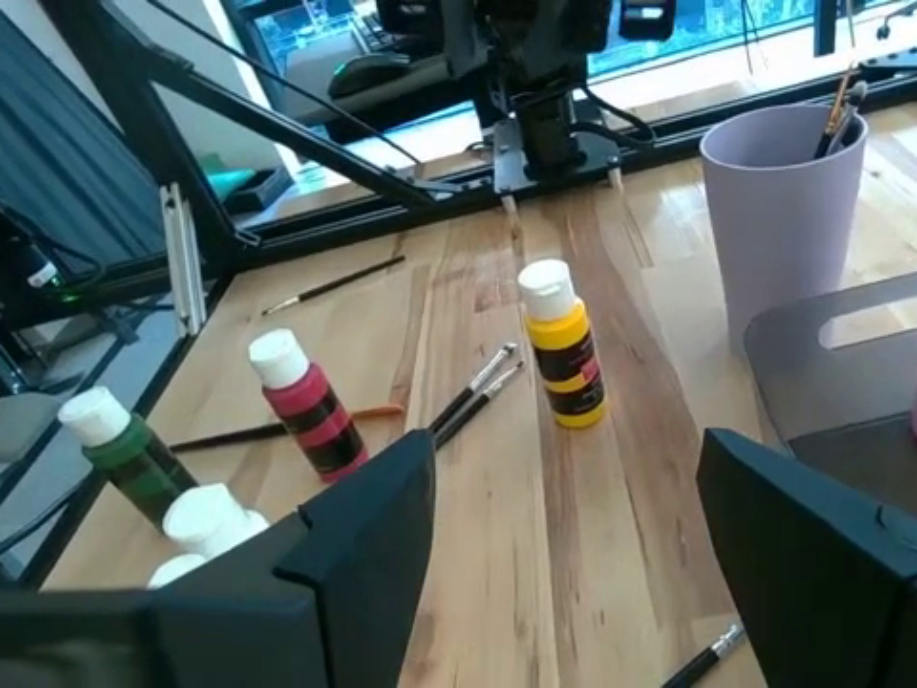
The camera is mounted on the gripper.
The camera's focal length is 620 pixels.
Operator: Would a 0.07 metres slot accommodate the yellow-labelled bottle @ (554, 312) widthwise?
Robot: Yes.
Operator: Quick one: the pale purple cup or the green bottle @ (127, 450), which is farther out from the camera?
Robot: The green bottle.
Operator: The pale purple cup @ (780, 193) to the green bottle @ (127, 450), how far? Give it in meters.
Robot: 0.362 metres.
